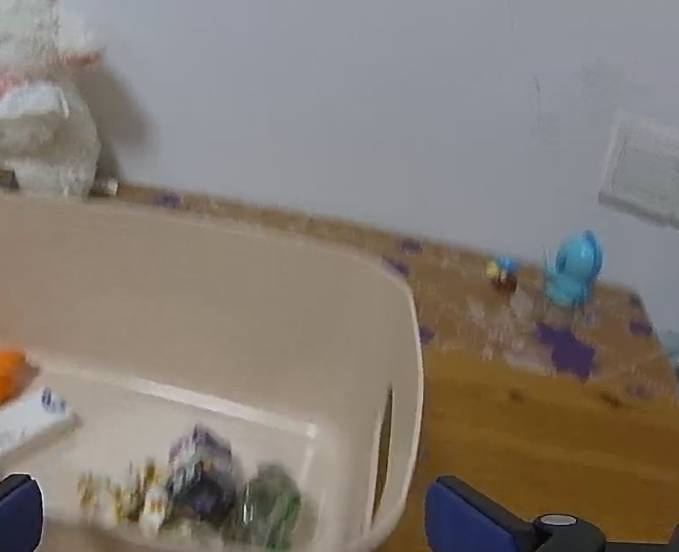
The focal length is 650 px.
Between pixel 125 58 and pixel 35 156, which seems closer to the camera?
pixel 35 156

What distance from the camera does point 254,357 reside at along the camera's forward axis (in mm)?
377

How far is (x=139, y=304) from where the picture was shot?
1.221 feet

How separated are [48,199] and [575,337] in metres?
0.444

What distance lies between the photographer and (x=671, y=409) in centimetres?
48.6

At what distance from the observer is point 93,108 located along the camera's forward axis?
2.133 ft

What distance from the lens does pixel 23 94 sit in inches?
20.62

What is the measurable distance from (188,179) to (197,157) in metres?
0.028

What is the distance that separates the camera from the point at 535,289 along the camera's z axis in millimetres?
624

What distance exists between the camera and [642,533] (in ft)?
1.184

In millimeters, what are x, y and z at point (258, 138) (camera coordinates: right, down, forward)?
(-80, -141, 651)

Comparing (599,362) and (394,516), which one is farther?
(599,362)

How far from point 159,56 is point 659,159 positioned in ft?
1.699

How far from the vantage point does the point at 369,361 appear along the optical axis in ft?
1.146

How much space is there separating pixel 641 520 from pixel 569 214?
1.165 feet

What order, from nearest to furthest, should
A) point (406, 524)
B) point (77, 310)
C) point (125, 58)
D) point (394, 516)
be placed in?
point (394, 516) < point (406, 524) < point (77, 310) < point (125, 58)

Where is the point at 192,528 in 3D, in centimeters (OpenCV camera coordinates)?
(-6.5, 11.3, 27.2)

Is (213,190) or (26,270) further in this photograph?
(213,190)

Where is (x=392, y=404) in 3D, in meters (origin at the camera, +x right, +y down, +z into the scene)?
(0.025, 0.058, 0.294)

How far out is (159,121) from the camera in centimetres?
65.3

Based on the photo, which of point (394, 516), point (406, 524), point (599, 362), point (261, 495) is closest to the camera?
point (394, 516)

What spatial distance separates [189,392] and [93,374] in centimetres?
6.4

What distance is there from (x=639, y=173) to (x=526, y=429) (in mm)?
331
